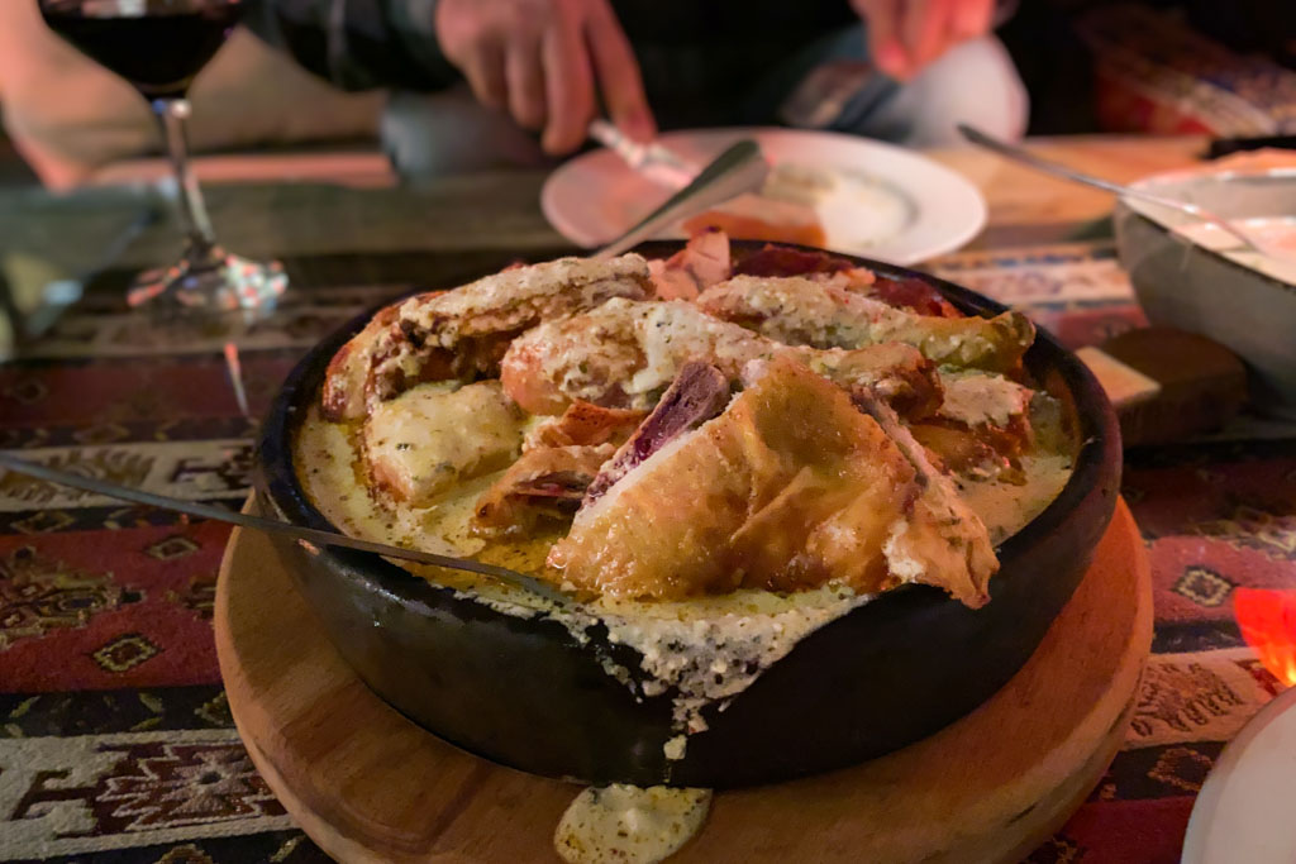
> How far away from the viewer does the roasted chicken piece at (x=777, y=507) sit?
0.389 metres.
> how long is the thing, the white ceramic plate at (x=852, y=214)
0.268 metres.
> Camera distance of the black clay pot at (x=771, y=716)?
0.381 metres.
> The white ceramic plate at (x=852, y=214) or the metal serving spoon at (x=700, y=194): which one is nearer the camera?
The metal serving spoon.
